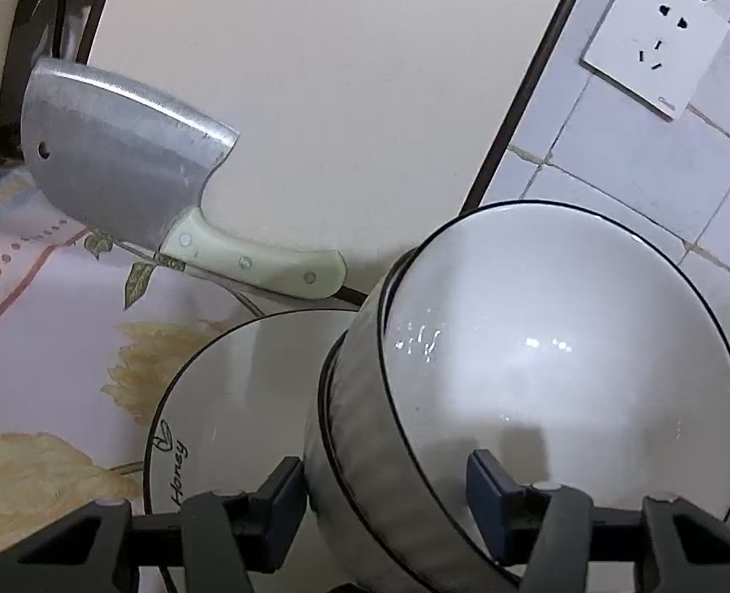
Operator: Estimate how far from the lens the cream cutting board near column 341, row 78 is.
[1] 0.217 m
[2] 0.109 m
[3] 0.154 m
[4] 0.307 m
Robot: [4] 0.307 m
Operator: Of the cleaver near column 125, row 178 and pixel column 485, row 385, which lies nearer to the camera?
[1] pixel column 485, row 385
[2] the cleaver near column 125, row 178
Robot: [1] pixel column 485, row 385
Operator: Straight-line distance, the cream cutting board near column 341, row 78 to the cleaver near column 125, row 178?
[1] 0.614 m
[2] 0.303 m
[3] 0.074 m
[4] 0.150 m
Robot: [4] 0.150 m
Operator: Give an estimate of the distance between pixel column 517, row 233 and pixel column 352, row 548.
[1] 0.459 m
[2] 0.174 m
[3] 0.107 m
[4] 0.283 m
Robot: [3] 0.107 m
